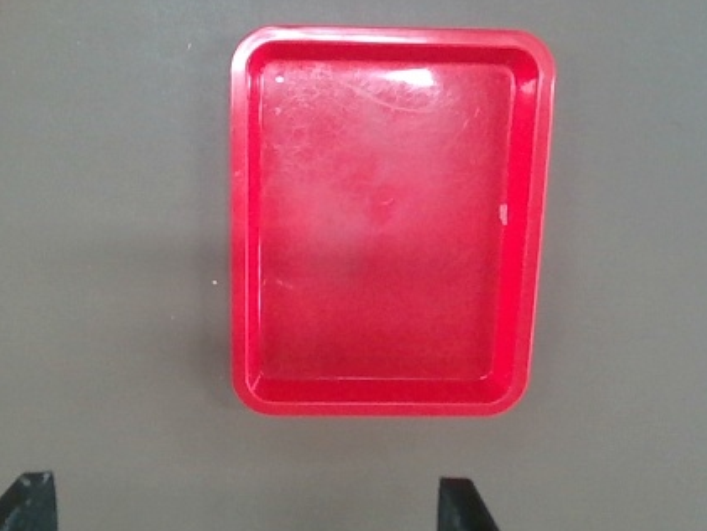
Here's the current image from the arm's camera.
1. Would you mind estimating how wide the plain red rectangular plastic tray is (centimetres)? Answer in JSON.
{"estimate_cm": 26.5}
